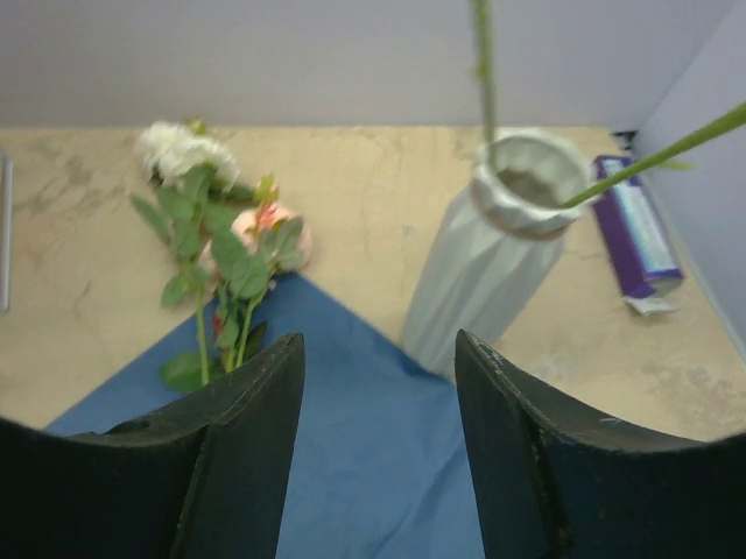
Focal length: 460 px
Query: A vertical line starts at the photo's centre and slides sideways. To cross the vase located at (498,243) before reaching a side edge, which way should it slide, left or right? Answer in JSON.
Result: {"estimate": "right"}
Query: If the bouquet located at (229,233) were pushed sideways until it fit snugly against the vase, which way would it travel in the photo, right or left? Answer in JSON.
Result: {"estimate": "right"}
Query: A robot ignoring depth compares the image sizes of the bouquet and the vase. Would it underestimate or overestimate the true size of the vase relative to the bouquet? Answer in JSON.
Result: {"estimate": "overestimate"}
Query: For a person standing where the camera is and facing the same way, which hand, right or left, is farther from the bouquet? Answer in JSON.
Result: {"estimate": "right"}
